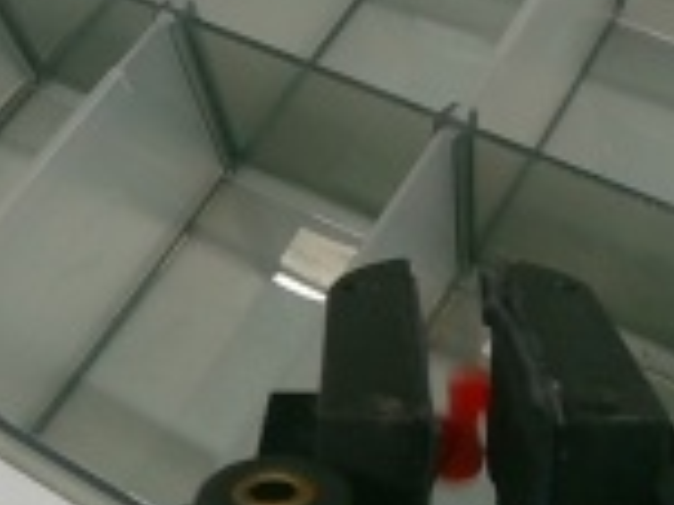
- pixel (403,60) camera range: 0.189 m
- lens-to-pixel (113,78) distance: 0.142 m
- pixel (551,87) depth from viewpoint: 0.166 m
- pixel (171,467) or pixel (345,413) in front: Pixel (345,413)
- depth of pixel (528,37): 0.143 m
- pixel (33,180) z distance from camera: 0.135 m
